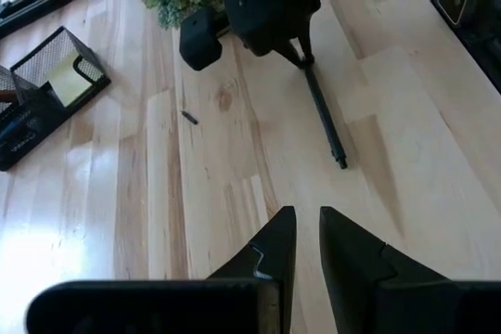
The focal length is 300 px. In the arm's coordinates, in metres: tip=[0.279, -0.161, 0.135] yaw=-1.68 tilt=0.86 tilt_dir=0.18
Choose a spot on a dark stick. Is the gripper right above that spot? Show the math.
Dark stick: pixel (325, 117)
Going straight down, the gripper lands at: (356, 274)
Gap right in the picture ~ -0.015 m
Gap up in the picture ~ 0.146 m
Picture right, in the arm's axes = (cos(yaw), sin(yaw)) = (cos(-1.68), sin(-1.68)) = (-0.109, -0.994)
Picture up, in the arm's axes = (-sin(yaw), cos(yaw)) = (0.994, -0.109)
Move = gap right * picture right + gap up * picture up = -0.015 * (-0.109, -0.994) + 0.146 * (0.994, -0.109) = (0.147, -0.001) m
Target = tip + move = (0.279, -0.161) + (0.147, -0.001) = (0.426, -0.162) m
Length of the move = sqrt(0.147**2 + (-0.001)**2) = 0.147 m
Lined up (within 0.02 m)? 0.147 >= 0.02, so no
